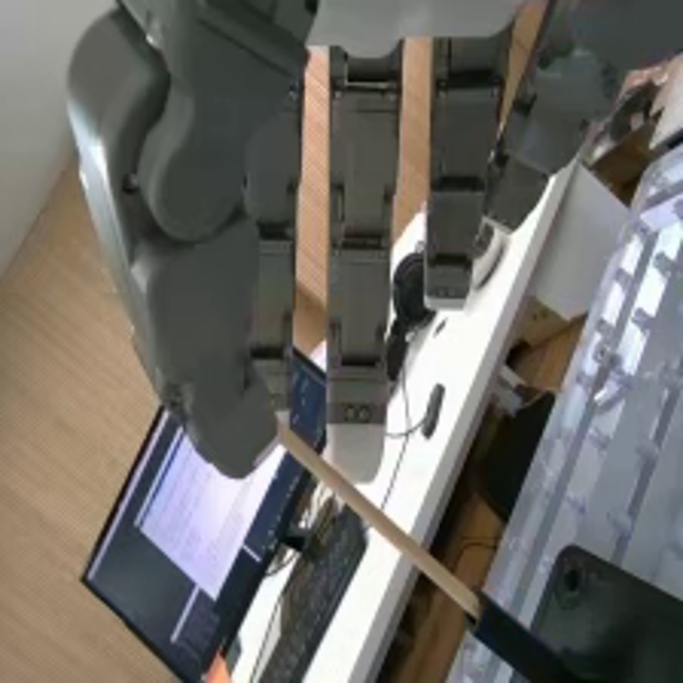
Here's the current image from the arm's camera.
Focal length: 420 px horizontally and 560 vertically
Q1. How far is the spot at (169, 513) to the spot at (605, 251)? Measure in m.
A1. 0.847 m.

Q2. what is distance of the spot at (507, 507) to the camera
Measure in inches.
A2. 31.4 in.

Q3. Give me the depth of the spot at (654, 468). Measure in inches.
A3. 6.9 in.

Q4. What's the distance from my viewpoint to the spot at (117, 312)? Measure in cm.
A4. 242.2 cm.

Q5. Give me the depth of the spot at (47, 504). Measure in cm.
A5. 227.2 cm.

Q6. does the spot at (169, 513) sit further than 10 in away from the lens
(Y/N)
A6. Y.

